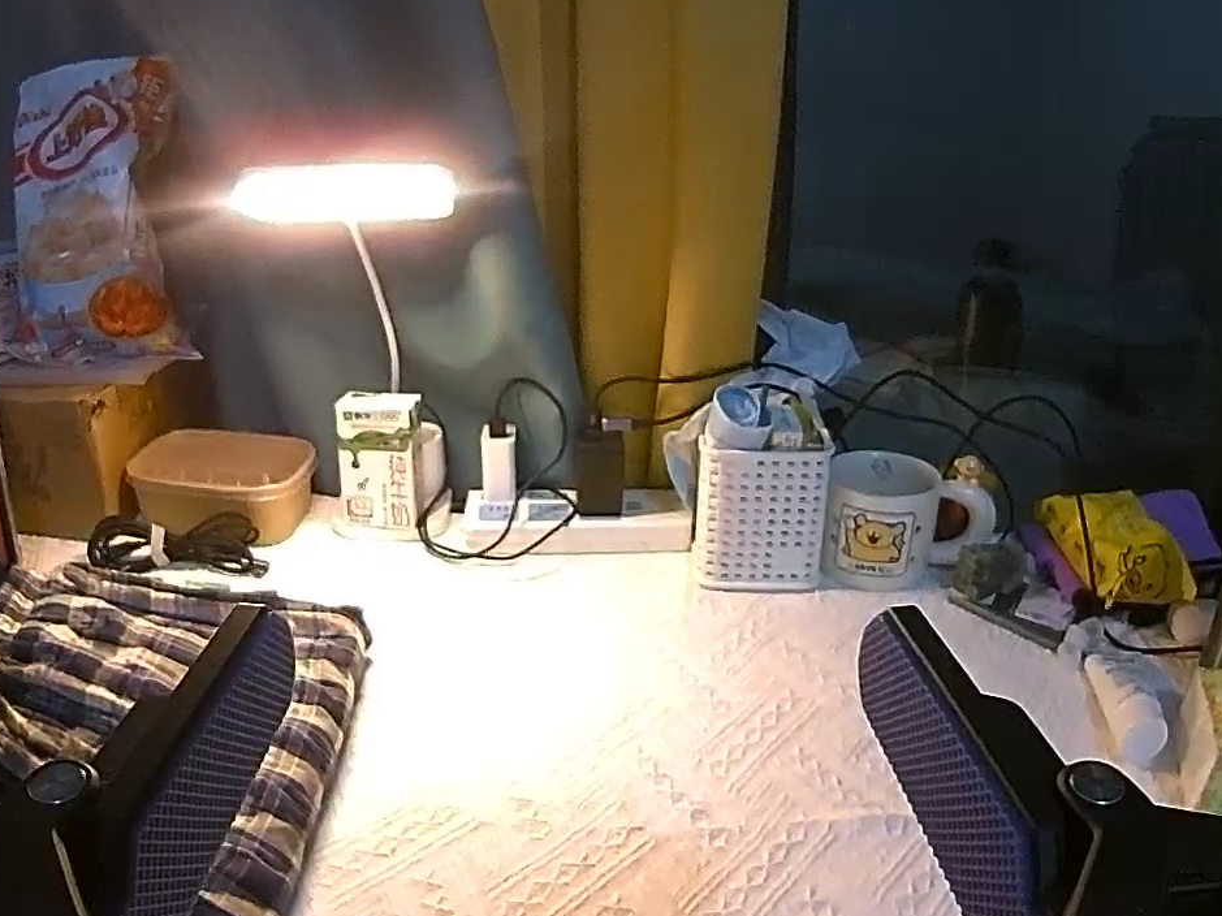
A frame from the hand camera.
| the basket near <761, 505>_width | 97 mm. |
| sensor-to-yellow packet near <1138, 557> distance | 468 mm. |
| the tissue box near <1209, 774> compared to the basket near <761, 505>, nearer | The tissue box. |
